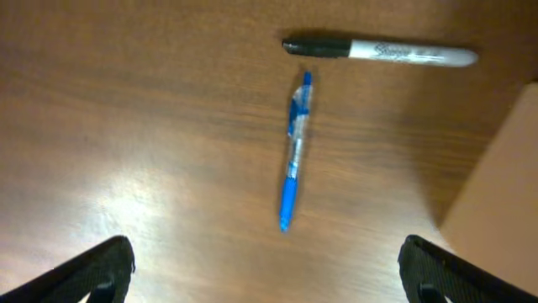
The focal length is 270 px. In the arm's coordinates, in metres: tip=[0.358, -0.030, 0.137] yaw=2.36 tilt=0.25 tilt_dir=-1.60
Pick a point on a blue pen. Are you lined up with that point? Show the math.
Blue pen: pixel (292, 168)
Going straight down, the gripper lands at: (297, 146)
Gap right in the picture ≈ -0.003 m
Gap up in the picture ≈ -0.020 m
Picture right, in the arm's axes = (cos(yaw), sin(yaw)) = (cos(2.36), sin(2.36)) = (-0.710, 0.704)
Picture up, in the arm's axes = (-sin(yaw), cos(yaw)) = (-0.704, -0.710)
Move = gap right × picture right + gap up × picture up = -0.003 × (-0.710, 0.704) + (-0.020) × (-0.704, -0.710) = (0.016, 0.012) m
Goal = tip + move = (0.358, -0.030) + (0.016, 0.012) = (0.374, -0.018) m
Distance to move = √(0.016² + 0.012²) = 0.02000 m
Lined up (within 0.02 m)? 0.02000 ≥ 0.02, so no
